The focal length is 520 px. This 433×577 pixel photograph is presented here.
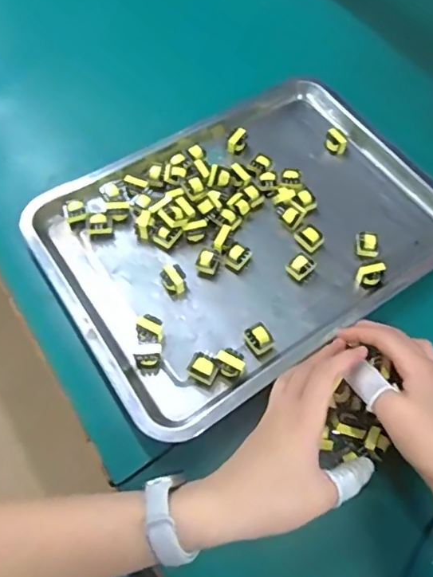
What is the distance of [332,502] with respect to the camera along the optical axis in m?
0.37

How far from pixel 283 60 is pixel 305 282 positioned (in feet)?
2.17

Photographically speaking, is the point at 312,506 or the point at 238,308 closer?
the point at 312,506

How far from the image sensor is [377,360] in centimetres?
44.7

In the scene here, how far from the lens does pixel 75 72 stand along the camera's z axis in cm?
79.8

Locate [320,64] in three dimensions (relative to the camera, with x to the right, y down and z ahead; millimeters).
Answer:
(218, -468, 1049)

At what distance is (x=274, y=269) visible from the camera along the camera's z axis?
0.53 metres

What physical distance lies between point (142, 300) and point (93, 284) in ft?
0.18

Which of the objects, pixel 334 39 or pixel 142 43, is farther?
pixel 334 39

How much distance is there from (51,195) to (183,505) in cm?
34.0

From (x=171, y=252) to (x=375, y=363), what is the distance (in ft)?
0.75

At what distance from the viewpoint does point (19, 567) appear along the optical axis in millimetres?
363

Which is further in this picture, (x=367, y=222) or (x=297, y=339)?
(x=367, y=222)

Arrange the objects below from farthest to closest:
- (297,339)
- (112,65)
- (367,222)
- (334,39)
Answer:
(334,39)
(112,65)
(367,222)
(297,339)

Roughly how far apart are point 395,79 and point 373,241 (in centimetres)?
80.7

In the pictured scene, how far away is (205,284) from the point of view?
52.2 cm

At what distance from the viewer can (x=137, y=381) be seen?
0.47 m

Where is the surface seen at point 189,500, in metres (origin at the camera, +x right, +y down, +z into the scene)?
(-0.018, 0.141, 0.362)

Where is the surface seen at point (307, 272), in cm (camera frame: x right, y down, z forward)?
(9.0, -1.7, 51.0)

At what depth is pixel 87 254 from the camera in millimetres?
536

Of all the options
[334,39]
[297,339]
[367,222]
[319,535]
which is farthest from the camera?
[334,39]

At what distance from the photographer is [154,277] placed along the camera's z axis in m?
0.52

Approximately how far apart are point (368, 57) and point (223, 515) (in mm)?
1031
